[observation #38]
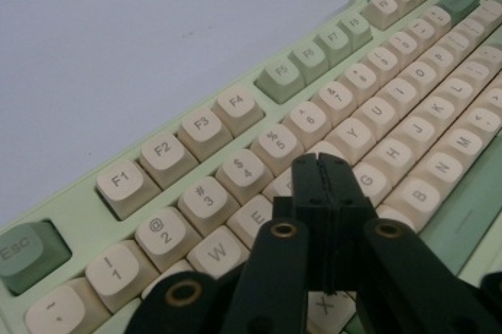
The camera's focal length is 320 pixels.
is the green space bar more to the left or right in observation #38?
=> right
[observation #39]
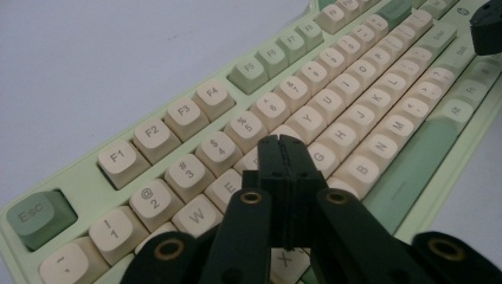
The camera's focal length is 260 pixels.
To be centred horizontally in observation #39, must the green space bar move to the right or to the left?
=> left
